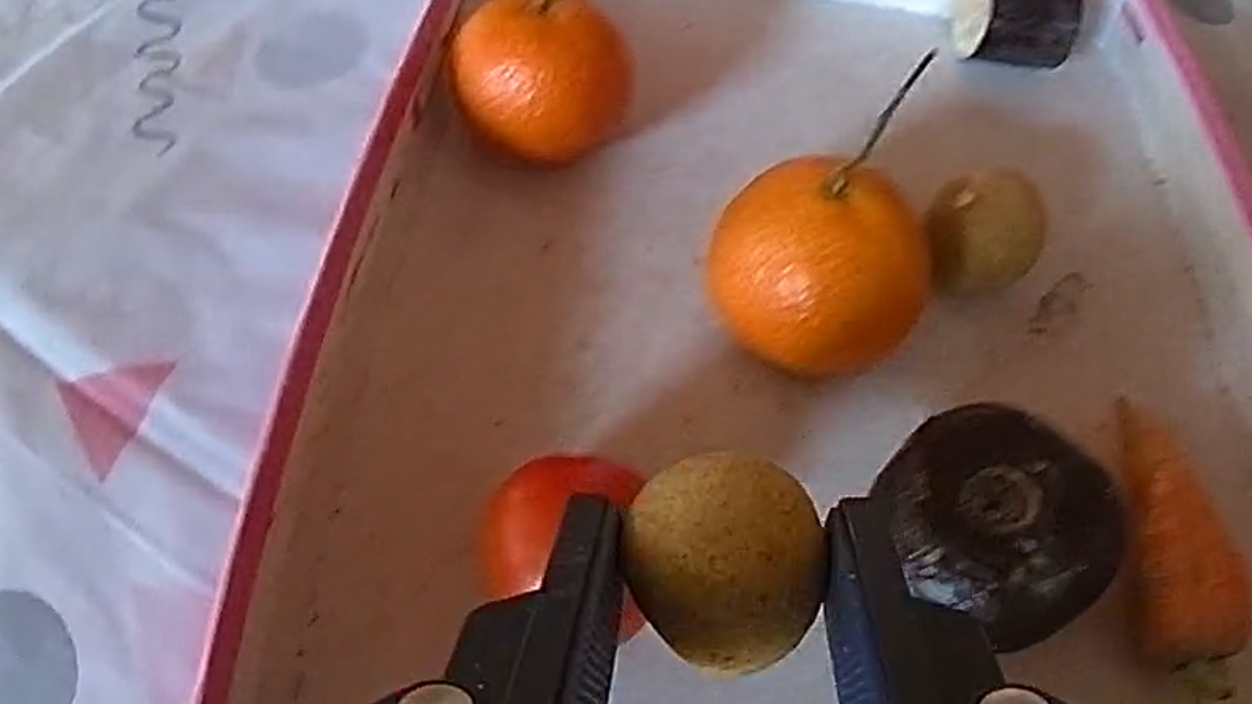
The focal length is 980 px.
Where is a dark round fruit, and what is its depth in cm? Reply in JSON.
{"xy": [1010, 533], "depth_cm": 14.2}
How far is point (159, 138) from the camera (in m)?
0.205
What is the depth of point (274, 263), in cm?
18.7
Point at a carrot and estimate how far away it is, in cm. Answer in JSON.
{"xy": [1186, 568], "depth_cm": 14.8}
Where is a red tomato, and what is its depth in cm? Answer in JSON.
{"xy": [518, 526], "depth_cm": 13.4}
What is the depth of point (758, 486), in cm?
11.4
